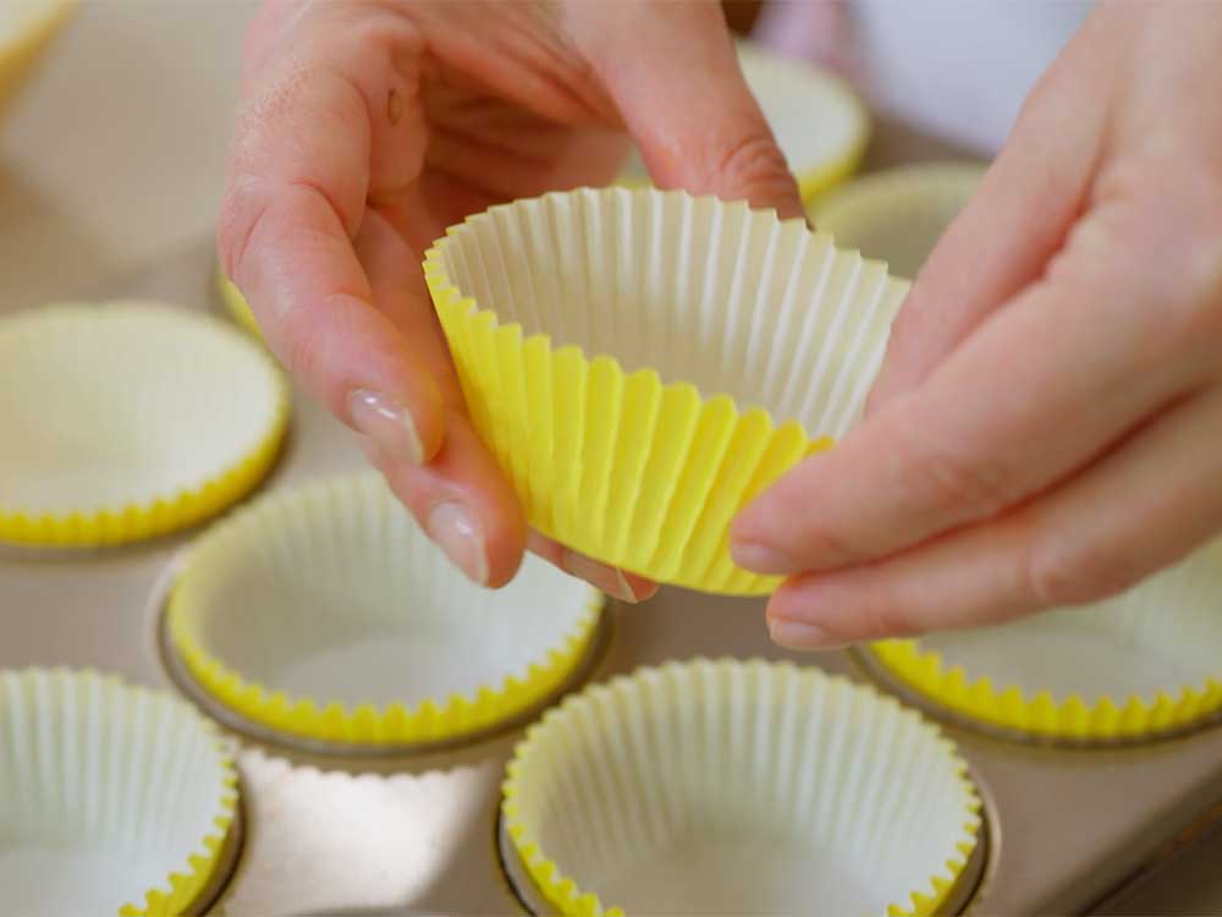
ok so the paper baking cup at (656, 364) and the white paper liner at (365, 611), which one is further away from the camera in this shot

The white paper liner

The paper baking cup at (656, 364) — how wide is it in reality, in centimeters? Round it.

6 cm

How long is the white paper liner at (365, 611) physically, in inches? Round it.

3 in

